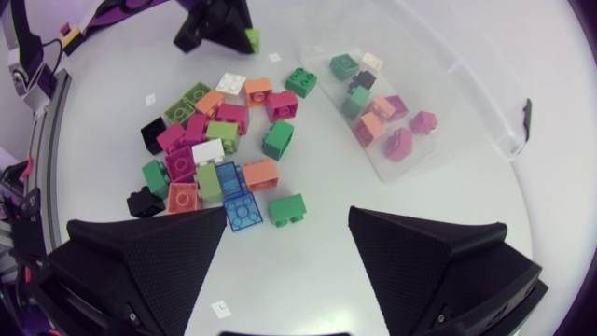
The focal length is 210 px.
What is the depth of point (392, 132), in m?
0.189
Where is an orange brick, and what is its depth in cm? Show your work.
Location: (259, 173)
Edge pixels: (245, 178), (276, 170)
Size in pixels = sqrt((276 - 245)**2 + (178 - 170)**2) = 32 px
True size ~ 3.1 cm
Depth = focal length * true size / size in pixels = 210 * 3.1 / 32 = 20.3 cm
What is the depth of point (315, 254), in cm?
20.3
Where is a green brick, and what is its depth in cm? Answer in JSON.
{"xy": [301, 80], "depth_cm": 26.4}
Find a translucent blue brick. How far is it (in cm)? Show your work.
Location: (243, 214)
Edge pixels: (238, 198), (247, 226)
Size in pixels = sqrt((247 - 238)**2 + (226 - 198)**2) = 29 px
True size ~ 2.8 cm
Depth = focal length * true size / size in pixels = 210 * 2.8 / 29 = 20.3 cm
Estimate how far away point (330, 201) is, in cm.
22.8
